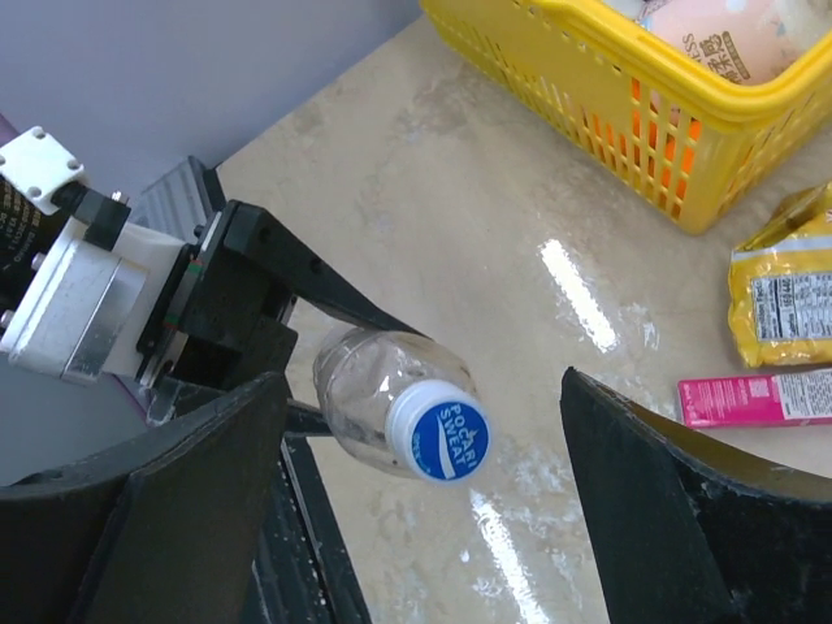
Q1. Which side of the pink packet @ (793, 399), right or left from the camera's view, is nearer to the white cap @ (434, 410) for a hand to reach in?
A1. left

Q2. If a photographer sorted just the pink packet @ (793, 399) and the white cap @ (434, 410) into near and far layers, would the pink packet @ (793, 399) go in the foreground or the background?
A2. the background

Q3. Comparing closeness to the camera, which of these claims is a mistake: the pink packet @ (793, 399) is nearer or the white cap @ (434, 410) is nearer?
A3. the pink packet is nearer

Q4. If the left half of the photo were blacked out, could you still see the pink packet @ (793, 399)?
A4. yes

